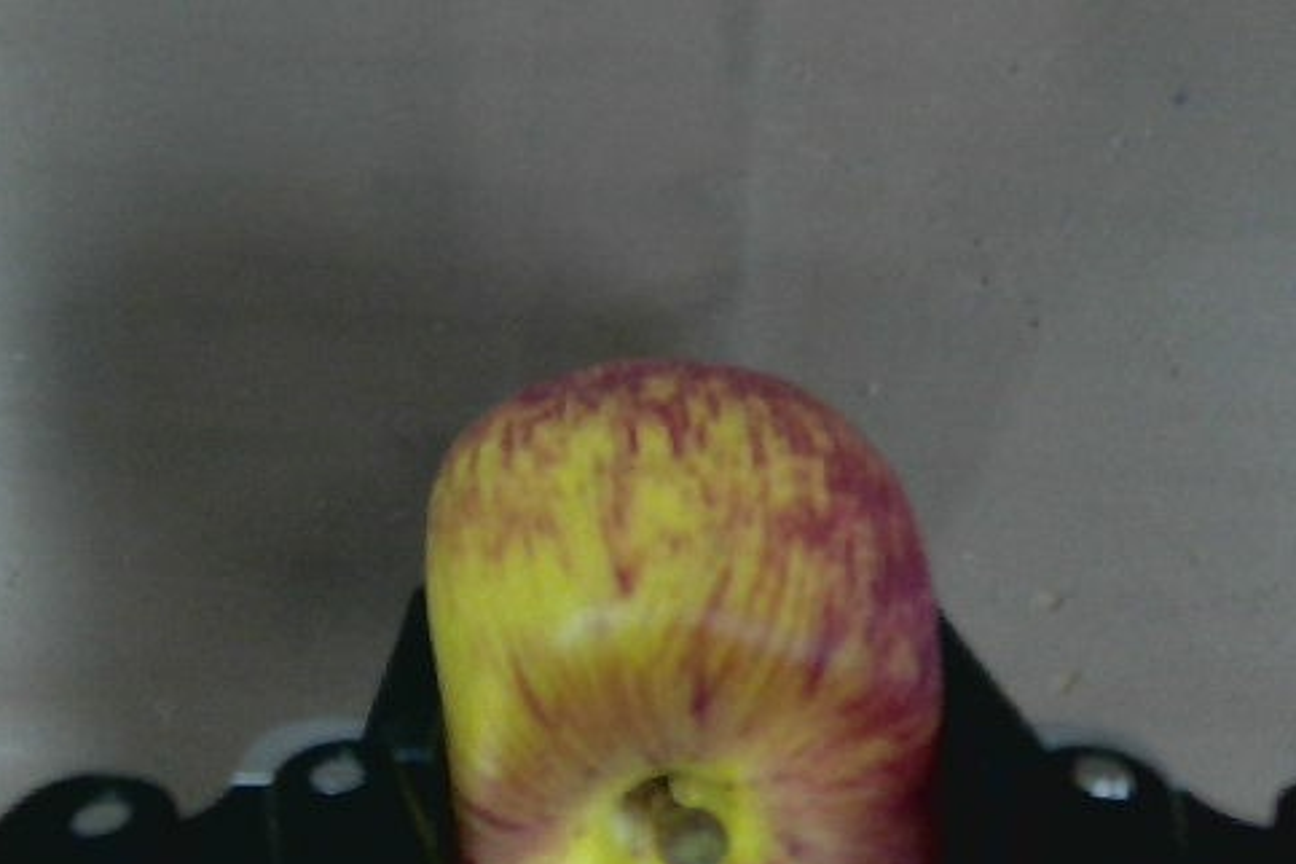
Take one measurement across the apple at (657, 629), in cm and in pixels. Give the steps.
Actual size ~ 5.1 cm
Endpoints: (430, 629), (935, 629)
Size in the image = 935 - 430 = 505 px
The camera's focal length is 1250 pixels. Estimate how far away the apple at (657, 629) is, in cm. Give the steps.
Distance from the camera = focal length * actual size / size in the image = 1250 * 5.1 / 505 = 12.6 cm
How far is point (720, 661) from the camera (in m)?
0.116
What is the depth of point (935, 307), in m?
0.181
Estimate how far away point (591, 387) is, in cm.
13.5
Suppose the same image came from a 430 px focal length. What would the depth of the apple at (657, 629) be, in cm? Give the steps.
Distance from the camera = focal length * actual size / size in the image = 430 * 5.1 / 505 = 4.3 cm
